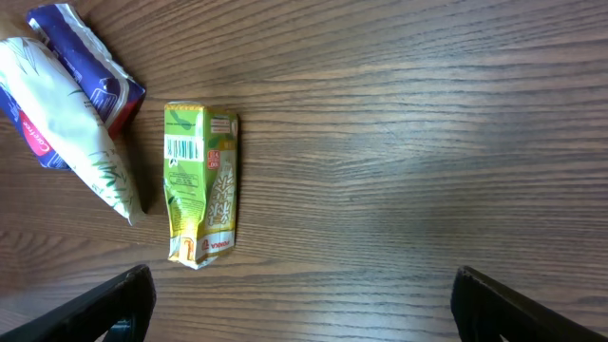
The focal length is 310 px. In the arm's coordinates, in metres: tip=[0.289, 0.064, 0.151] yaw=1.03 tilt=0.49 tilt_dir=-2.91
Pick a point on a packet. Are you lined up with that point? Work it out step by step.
Packet: at (201, 127)
Spot straight below the gripper: (372, 197)
Error right in the image ≈ -0.123 m
Error up in the image ≈ 0.054 m
Image right, in the arm's axes = (cos(yaw), sin(yaw)) = (cos(1.03), sin(1.03)) = (0.515, 0.857)
Image up, in the arm's axes = (-sin(yaw), cos(yaw)) = (-0.857, 0.515)
Move = error right * image right + error up * image up = -0.123 * (0.515, 0.857) + 0.054 * (-0.857, 0.515) = (-0.110, -0.078) m
New position = tip + move = (0.289, 0.064) + (-0.110, -0.078) = (0.179, -0.014) m
Length of the move = sqrt((-0.110)^2 + (-0.078)^2) = 0.135 m
Lined up (within 0.02 m)? 0.135 >= 0.02, so no
